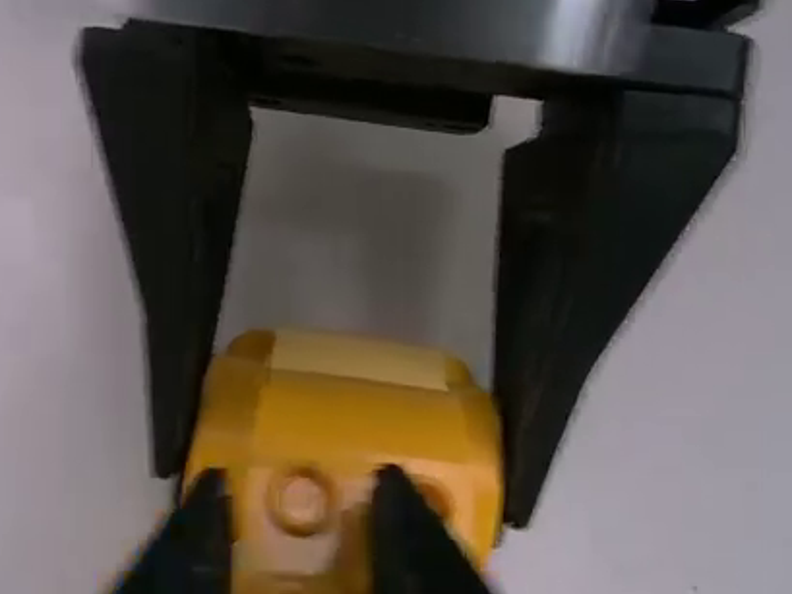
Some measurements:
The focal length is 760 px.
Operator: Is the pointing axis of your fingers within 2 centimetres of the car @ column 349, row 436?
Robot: Yep.
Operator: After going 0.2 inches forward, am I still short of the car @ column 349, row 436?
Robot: Yep.
